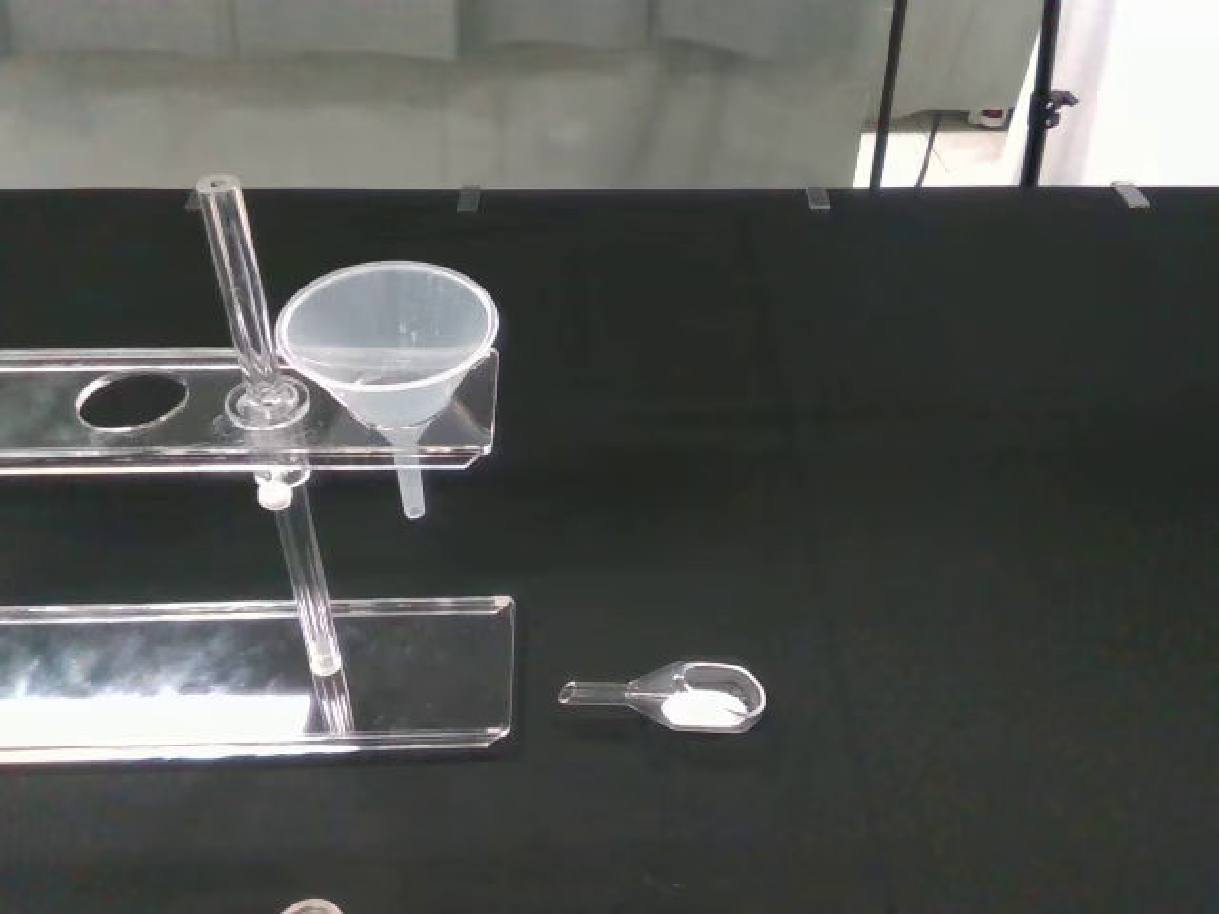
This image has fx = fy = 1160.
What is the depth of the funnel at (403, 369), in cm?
48.7
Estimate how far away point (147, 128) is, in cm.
132.6
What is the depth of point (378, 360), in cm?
51.5
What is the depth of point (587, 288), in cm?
92.8
